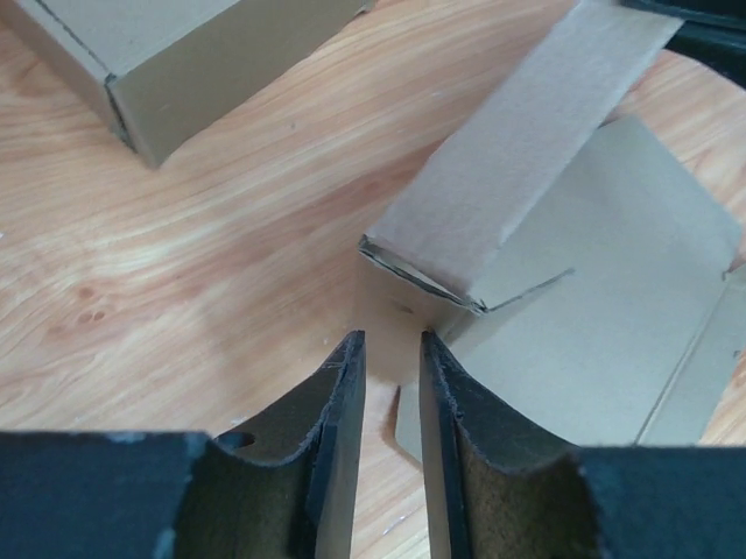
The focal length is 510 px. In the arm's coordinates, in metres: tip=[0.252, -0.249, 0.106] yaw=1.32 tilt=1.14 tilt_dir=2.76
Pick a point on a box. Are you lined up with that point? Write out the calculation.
Box: at (162, 63)
Where the gripper would land if lowered straight down: (336, 364)
Error right in the image ≈ -0.079 m
Error up in the image ≈ 0.104 m
Image right, in the arm's axes = (cos(yaw), sin(yaw)) = (cos(1.32), sin(1.32)) = (0.248, 0.969)
Image up, in the arm's axes = (-sin(yaw), cos(yaw)) = (-0.969, 0.248)
Move = error right · image right + error up · image up = -0.079 · (0.248, 0.969) + 0.104 · (-0.969, 0.248) = (-0.120, -0.051) m
Goal = tip + move = (0.252, -0.249) + (-0.120, -0.051) = (0.132, -0.300) m
Distance to move = √((-0.120)² + (-0.051)²) = 0.130 m
Lined up (within 0.02 m)? 0.130 ≥ 0.02, so no
